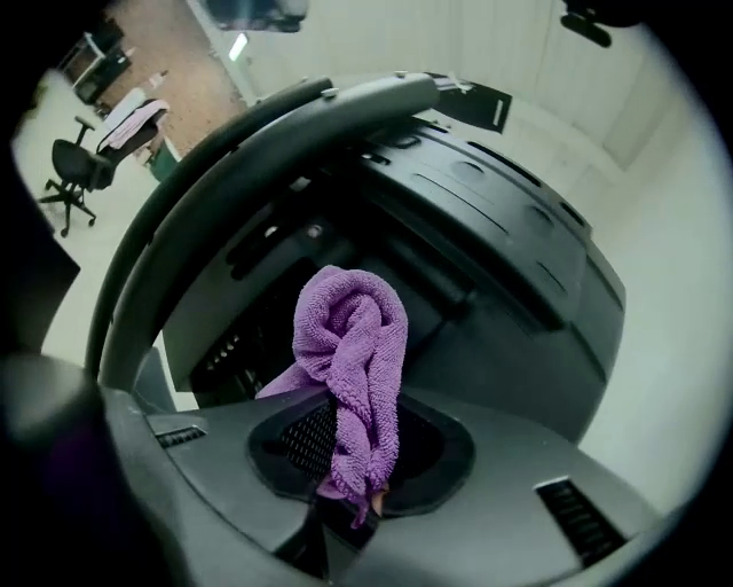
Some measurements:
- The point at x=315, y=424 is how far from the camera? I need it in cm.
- 7.1 centimeters
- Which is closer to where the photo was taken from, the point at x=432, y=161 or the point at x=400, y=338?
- the point at x=400, y=338
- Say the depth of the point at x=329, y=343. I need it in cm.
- 9.1 centimeters
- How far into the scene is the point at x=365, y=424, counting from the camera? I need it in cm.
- 8.0 centimeters
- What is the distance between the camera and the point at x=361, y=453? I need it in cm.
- 7.2 centimeters
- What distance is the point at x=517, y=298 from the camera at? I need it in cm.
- 8.9 centimeters
